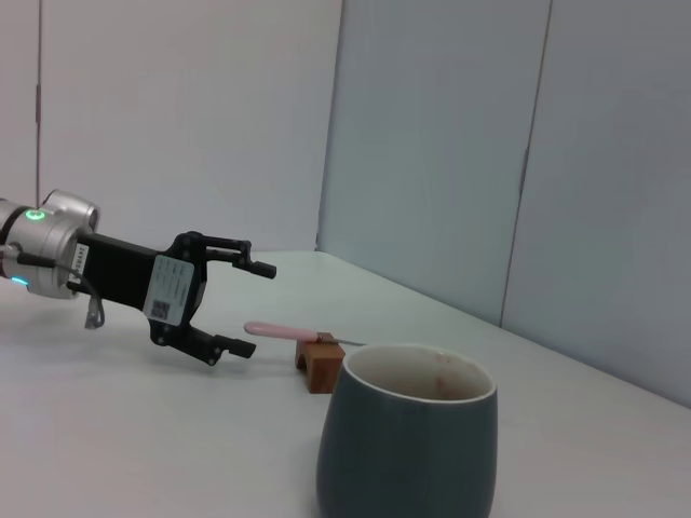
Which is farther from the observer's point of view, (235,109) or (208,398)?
(235,109)

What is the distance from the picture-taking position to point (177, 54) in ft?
2.856

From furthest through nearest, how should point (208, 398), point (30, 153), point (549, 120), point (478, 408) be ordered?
point (30, 153) > point (549, 120) > point (208, 398) > point (478, 408)

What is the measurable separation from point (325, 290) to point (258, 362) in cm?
26.9

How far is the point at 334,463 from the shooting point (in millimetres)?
317

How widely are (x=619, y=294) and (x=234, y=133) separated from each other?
566mm

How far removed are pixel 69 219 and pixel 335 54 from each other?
0.587 meters

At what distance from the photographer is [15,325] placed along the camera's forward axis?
571 mm

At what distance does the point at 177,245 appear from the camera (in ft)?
1.606

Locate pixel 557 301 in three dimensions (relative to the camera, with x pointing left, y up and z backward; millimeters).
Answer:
(-213, -43, -682)

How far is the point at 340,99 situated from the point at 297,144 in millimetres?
93

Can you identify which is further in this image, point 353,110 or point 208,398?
point 353,110

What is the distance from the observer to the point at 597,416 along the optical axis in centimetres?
52.7

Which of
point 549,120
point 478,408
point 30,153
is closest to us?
point 478,408

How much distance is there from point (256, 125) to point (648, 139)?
0.545m

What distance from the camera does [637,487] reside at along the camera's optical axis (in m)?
0.422

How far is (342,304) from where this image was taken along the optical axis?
29.95 inches

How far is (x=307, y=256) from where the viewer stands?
100.5cm

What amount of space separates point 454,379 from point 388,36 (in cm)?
65.0

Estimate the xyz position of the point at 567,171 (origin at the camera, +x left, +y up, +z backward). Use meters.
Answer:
(-0.217, 0.091, -0.666)

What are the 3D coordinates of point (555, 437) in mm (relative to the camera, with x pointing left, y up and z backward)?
(-147, -129, -479)

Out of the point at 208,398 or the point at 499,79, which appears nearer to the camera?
the point at 208,398

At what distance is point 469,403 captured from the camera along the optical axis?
299 mm
